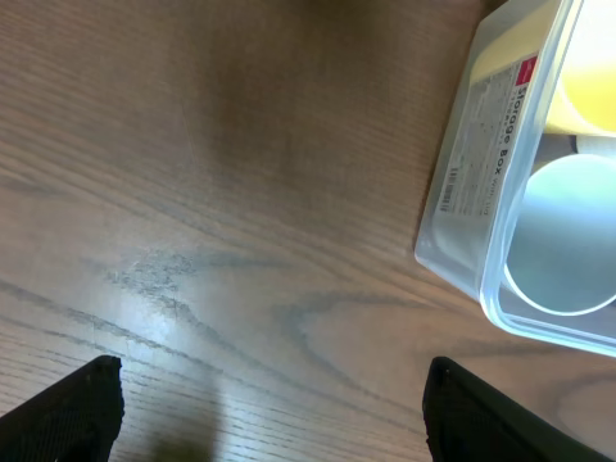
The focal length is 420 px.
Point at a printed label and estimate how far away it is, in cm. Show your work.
Pixel: (483, 149)
Opposite edges: (465, 214), (503, 69)
Apparent size = √((503 - 465)² + (214 - 69)²) = 150 px
True size ≈ 7.4 cm
Distance from the camera = focal length × true size / apparent size = 420 × 7.4 / 150 = 20.7 cm
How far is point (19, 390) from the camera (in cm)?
26.2
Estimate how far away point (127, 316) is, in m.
0.26
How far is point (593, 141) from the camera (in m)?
0.24
